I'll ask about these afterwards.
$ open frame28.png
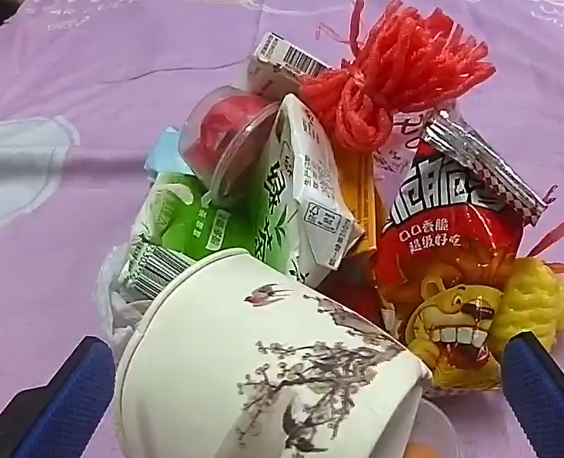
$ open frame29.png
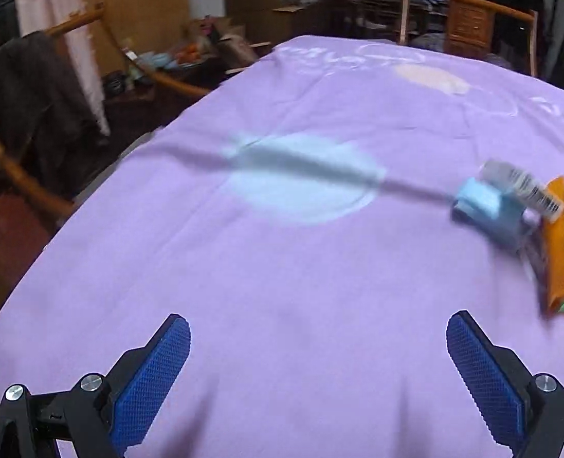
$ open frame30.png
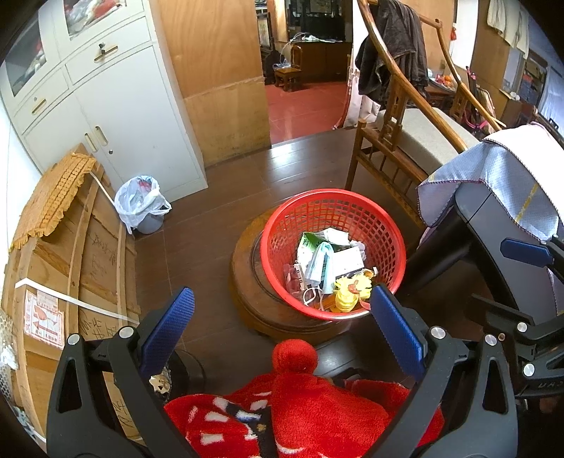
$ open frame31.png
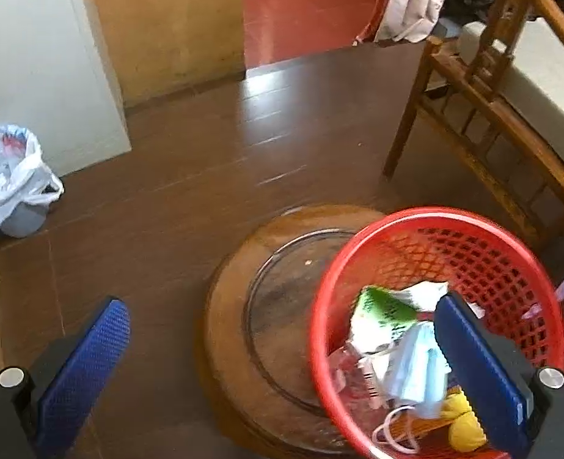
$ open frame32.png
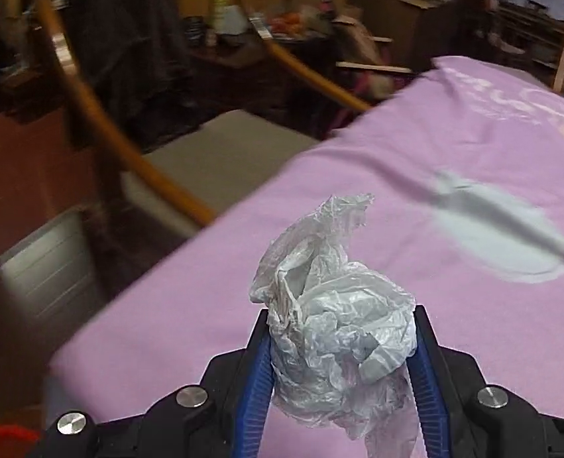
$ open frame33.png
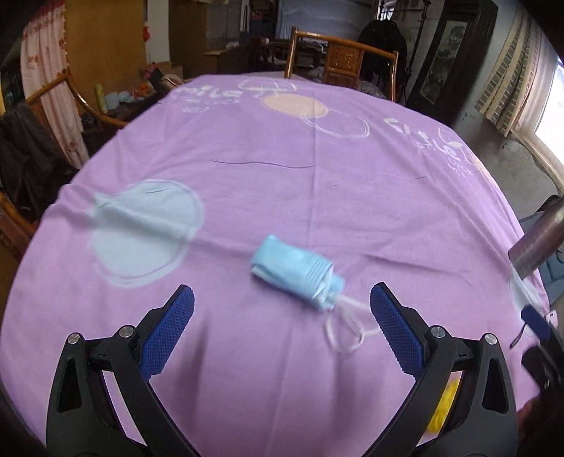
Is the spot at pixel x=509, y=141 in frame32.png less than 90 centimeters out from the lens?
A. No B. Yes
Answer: B
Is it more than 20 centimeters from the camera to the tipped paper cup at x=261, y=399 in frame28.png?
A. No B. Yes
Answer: A
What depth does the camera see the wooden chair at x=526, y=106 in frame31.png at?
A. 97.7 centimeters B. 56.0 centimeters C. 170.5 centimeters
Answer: B
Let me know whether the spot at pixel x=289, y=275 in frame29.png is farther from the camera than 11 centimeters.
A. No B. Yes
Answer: B
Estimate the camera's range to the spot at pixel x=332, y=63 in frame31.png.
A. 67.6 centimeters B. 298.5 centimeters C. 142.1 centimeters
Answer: C
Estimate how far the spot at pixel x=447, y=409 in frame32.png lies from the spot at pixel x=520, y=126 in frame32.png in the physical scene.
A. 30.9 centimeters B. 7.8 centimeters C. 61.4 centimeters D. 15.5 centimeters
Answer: C
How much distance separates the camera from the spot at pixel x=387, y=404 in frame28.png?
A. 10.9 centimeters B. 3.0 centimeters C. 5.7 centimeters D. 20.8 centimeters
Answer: A
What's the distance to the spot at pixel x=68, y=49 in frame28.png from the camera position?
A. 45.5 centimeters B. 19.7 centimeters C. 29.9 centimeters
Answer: A
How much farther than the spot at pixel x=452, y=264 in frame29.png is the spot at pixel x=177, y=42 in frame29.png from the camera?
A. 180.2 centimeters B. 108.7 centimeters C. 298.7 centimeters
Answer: A
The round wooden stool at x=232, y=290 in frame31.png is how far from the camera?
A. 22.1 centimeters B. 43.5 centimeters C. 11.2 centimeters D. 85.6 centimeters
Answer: B
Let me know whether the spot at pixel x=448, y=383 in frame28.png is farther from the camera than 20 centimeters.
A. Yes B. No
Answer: B
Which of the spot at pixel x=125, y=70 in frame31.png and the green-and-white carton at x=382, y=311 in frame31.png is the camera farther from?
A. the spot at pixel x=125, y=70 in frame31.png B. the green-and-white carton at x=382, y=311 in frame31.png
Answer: A
